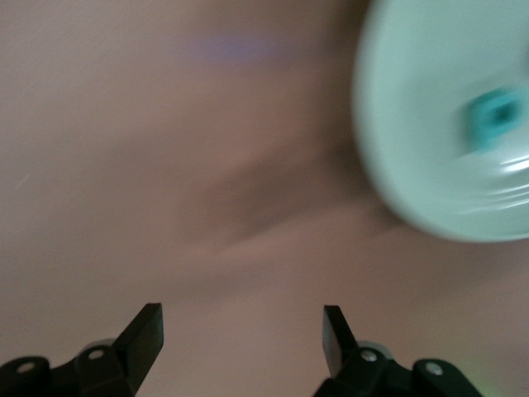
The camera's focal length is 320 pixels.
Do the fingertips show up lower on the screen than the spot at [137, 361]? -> no
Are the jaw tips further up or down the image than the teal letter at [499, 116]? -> down
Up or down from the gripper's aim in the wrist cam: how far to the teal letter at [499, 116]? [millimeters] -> up 103mm
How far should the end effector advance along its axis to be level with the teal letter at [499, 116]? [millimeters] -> 14mm
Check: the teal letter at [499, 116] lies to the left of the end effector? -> no
